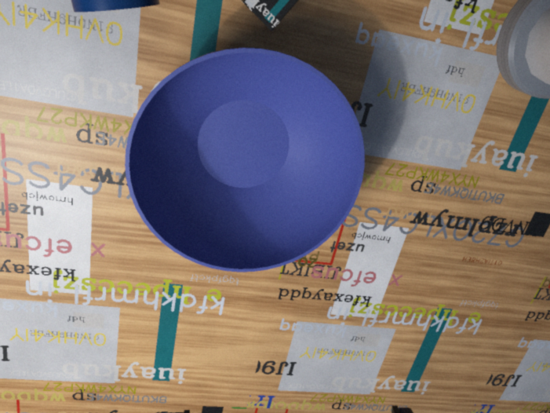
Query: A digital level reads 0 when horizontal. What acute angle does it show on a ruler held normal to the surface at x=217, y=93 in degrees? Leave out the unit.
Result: 54
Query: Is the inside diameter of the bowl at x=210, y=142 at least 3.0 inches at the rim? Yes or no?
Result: Yes.
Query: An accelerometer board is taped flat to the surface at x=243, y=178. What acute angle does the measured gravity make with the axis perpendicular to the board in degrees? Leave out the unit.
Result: 0
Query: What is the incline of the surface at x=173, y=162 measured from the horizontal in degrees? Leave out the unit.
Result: 40
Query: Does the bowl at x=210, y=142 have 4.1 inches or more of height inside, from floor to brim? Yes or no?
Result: No.
